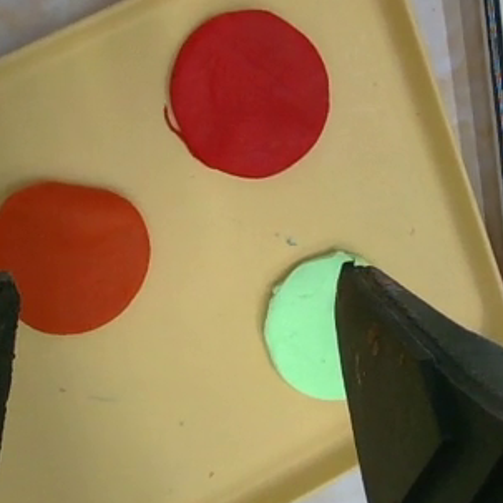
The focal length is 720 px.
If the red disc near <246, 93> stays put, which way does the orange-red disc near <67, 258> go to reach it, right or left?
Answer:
Right.
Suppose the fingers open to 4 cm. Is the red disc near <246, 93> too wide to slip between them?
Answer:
Yes.
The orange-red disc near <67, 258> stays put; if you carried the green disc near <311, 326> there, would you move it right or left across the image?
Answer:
Left.
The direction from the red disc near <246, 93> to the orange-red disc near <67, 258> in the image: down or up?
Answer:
Down.
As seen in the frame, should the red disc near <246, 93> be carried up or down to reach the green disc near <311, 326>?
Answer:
Down.
